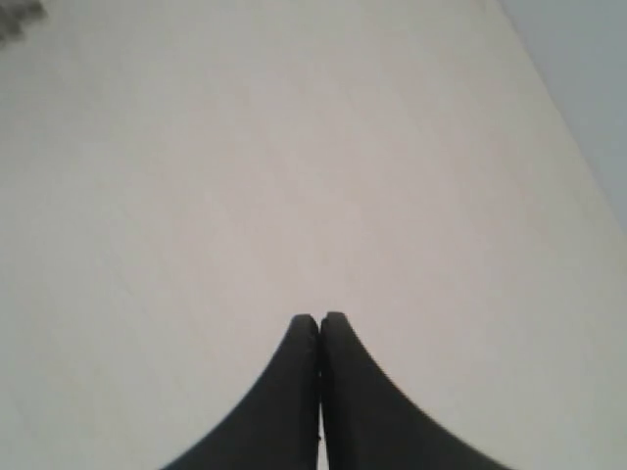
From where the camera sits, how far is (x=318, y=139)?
0.308 m

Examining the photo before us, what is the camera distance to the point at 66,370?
21.5 cm

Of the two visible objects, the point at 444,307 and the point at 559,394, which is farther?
the point at 559,394

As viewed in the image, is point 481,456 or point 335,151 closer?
point 481,456

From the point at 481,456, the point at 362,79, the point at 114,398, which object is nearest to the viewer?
the point at 481,456

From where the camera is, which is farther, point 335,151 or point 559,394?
point 559,394

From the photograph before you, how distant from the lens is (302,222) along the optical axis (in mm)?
288

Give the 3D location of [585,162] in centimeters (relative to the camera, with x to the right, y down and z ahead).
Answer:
(24.1, -4.8, 43.1)

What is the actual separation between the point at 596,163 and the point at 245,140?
31.7cm

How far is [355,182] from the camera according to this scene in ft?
1.028

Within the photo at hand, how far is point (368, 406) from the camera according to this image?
0.252ft

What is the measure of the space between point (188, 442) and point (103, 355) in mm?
58

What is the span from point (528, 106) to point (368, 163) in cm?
18.3

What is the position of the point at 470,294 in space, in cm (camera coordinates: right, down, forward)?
(11.1, 5.5, 33.9)

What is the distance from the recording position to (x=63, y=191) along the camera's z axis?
0.757ft

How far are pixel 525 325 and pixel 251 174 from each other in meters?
0.233

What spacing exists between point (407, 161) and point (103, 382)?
0.755 feet

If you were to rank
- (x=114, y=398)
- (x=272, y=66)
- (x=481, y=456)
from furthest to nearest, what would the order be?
1. (x=272, y=66)
2. (x=114, y=398)
3. (x=481, y=456)

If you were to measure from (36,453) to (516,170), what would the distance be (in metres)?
0.362

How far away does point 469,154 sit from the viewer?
0.370m

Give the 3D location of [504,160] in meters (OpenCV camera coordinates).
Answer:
(0.152, -0.044, 0.386)

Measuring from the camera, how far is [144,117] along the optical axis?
25.9 cm

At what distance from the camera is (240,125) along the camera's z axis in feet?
0.934
